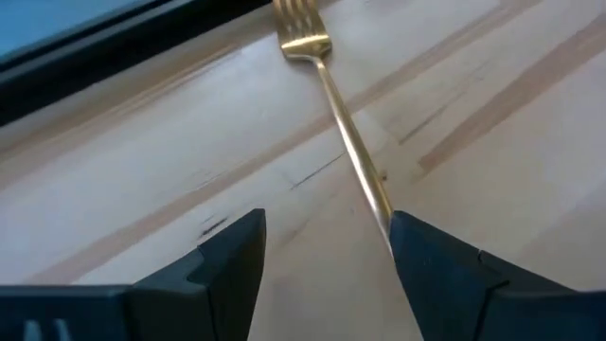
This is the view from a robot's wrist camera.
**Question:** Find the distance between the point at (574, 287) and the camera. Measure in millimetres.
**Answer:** 104 mm

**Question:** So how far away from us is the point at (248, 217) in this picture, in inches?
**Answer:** 3.8 in

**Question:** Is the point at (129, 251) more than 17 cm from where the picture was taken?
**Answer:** no

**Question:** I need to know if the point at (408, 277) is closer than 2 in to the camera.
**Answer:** no

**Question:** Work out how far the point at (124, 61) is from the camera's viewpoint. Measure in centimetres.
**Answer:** 15.9 cm

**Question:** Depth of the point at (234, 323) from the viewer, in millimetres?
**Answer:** 74 mm

